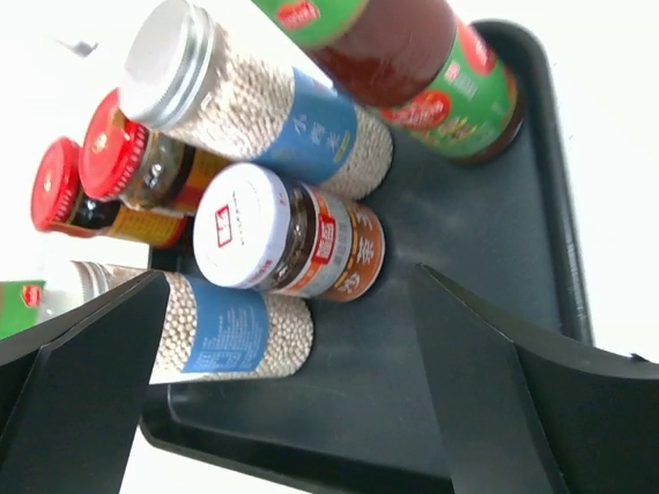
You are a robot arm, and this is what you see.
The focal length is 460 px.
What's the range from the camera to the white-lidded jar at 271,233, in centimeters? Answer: Close to 20.4 cm.
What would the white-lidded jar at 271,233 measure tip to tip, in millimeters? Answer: I'd say 107 mm.
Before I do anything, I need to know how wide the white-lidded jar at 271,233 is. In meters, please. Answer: It's about 0.056 m across.
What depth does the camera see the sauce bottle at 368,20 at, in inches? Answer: I'd estimate 5.8 in.
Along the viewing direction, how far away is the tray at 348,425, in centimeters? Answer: Looks like 26.2 cm.
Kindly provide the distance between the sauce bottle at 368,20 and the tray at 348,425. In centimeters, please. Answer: Just about 21.6 cm.
